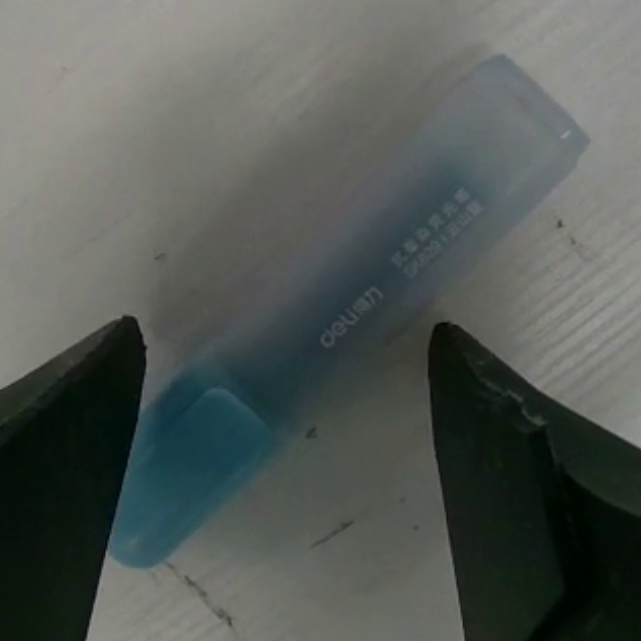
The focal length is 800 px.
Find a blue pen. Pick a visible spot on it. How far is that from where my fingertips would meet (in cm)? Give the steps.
Where the fingertips would meet: at (283, 343), depth ≈ 14.9 cm
Blue pen: at (500, 143), depth ≈ 13.6 cm
Ahead = object depth − fingertip depth = 13.6 − 14.9 = -1.3 cm
Right of the fingertips ≈ 3.8 cm
Down from the fingertips ≈ -3.6 cm
Straight-line distance = √(ahead² + right² + down²) = √((-1.3)² + 3.8² + (-3.6)²) = 5.4 cm
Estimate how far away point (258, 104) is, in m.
0.143
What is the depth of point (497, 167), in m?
0.136
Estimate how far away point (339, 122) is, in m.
0.142
